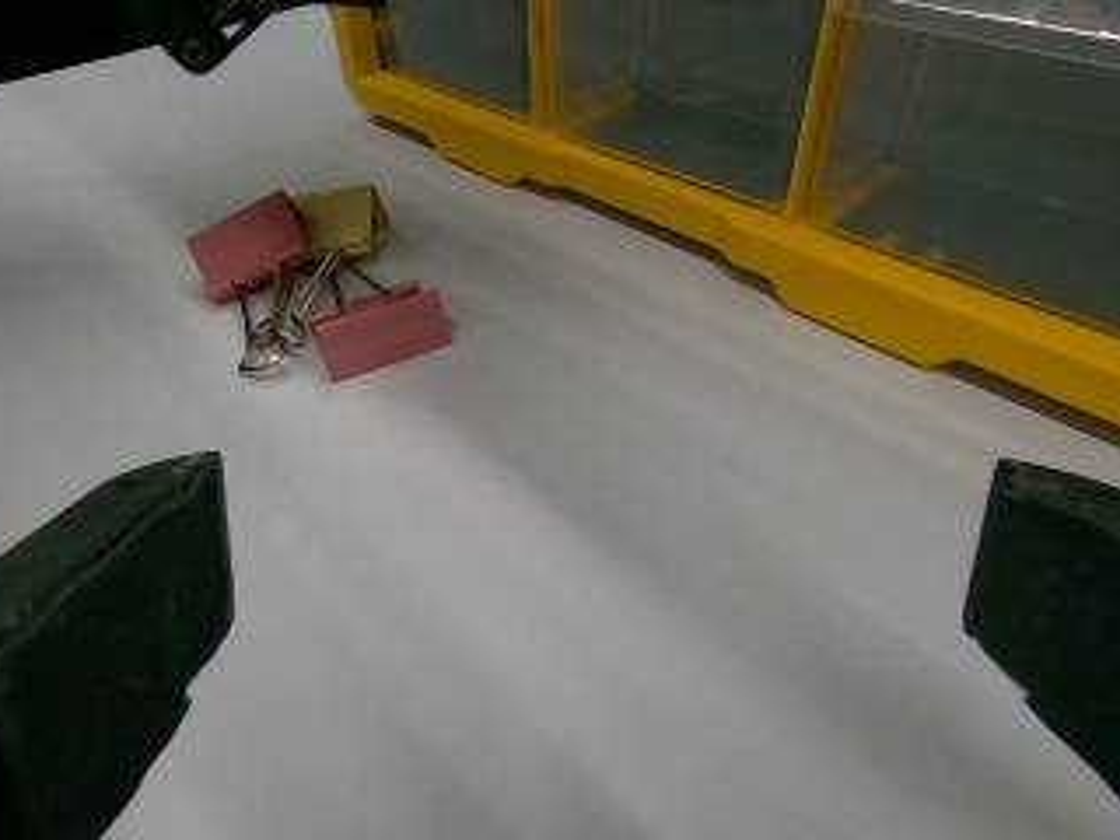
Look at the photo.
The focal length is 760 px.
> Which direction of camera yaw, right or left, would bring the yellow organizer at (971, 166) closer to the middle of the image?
right
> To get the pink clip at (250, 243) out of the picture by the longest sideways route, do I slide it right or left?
right
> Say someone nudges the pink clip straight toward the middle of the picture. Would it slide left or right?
right
